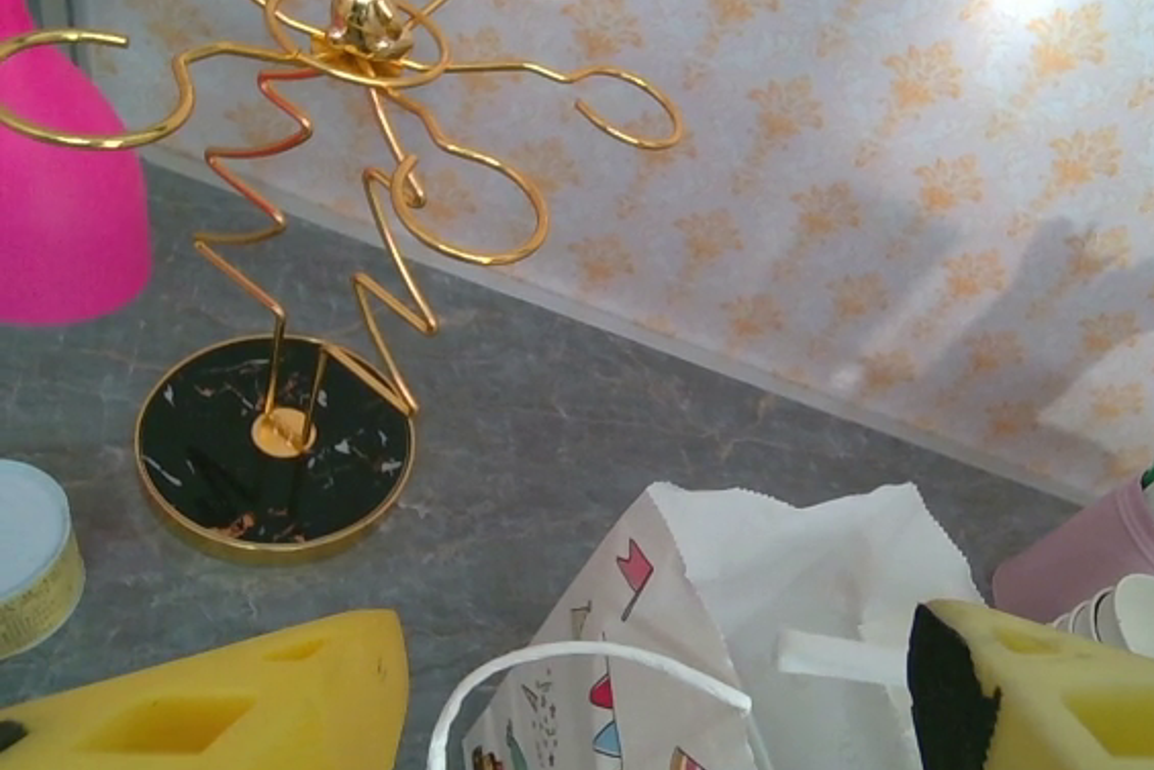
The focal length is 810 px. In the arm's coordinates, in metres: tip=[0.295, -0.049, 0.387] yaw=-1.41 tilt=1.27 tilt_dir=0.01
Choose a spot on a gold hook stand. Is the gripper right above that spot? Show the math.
Gold hook stand: pixel (274, 438)
Spot straight below the gripper: below the picture
Offset right in the picture ≈ -0.087 m
Offset up in the picture ≈ 0.256 m
Picture right, in the arm's axes = (cos(yaw), sin(yaw)) = (cos(-1.41), sin(-1.41)) = (0.160, -0.987)
Picture up, in the arm's axes = (-sin(yaw), cos(yaw)) = (0.987, 0.160)
Move = offset right × picture right + offset up × picture up = -0.087 × (0.160, -0.987) + 0.256 × (0.987, 0.160) = (0.239, 0.127) m
Target = tip + move = (0.295, -0.049) + (0.239, 0.127) = (0.534, 0.078) m
Distance to move = √(0.239² + 0.127²) = 0.271 m
Lined up (within 0.02 m)? 0.271 ≥ 0.02, so no
